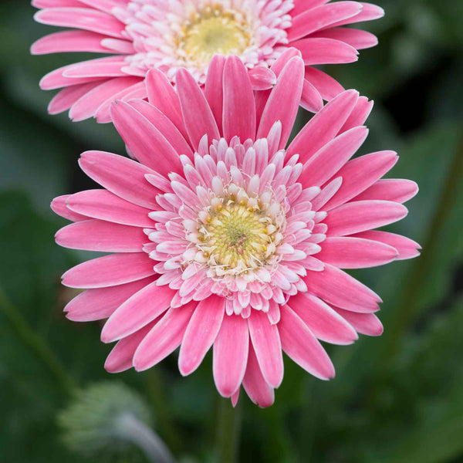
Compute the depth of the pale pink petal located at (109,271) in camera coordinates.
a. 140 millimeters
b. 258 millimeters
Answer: b. 258 millimeters
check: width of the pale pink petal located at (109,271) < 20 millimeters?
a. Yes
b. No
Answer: a. Yes
